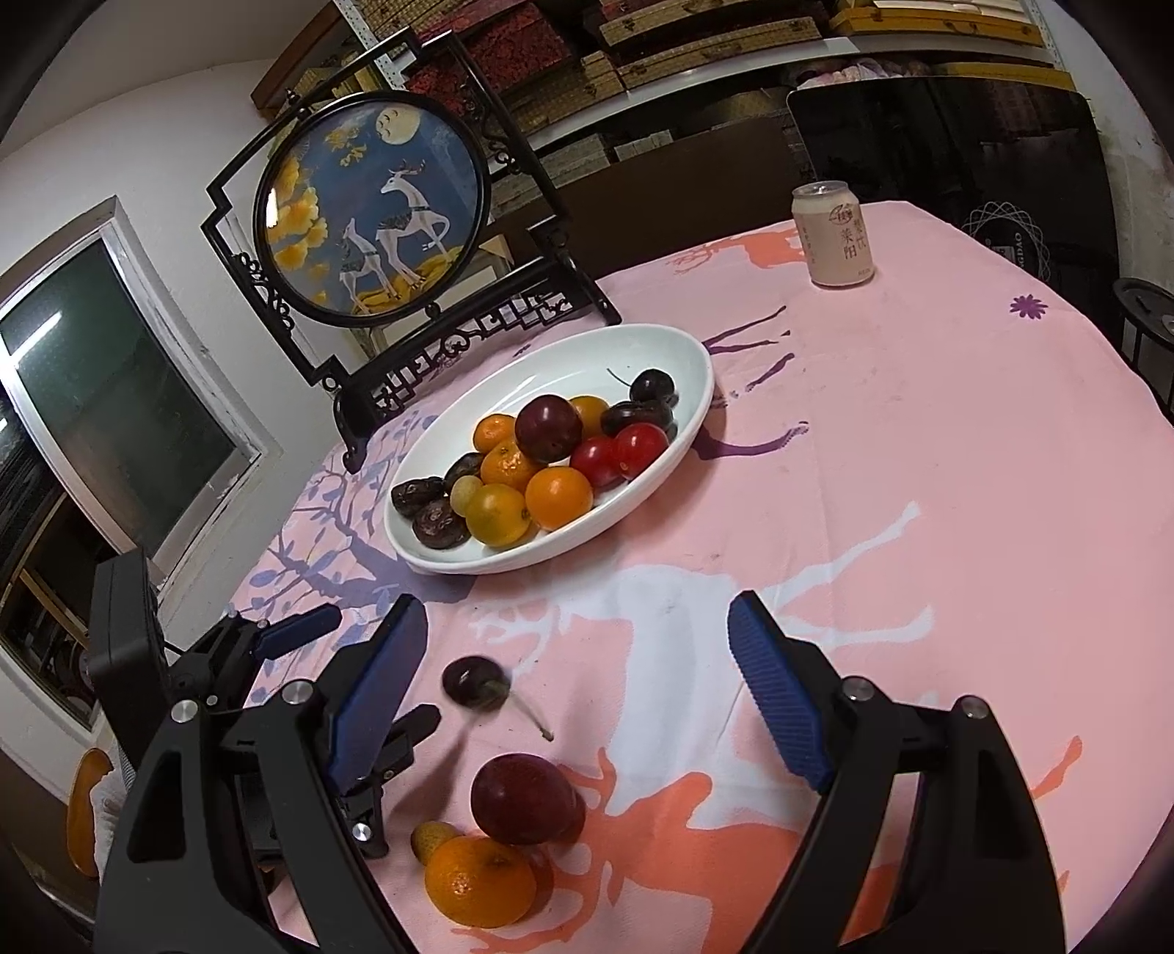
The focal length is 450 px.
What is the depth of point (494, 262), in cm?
118.3
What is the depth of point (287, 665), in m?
0.296
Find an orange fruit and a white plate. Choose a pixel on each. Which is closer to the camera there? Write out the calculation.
Orange fruit: at (560, 494), depth ~ 23.8 cm
White plate: at (572, 365), depth ~ 39.9 cm
Depths: 23.8 < 39.9
Closer: orange fruit
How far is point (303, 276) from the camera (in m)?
0.451
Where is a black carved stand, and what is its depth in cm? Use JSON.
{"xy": [548, 289], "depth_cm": 52.8}
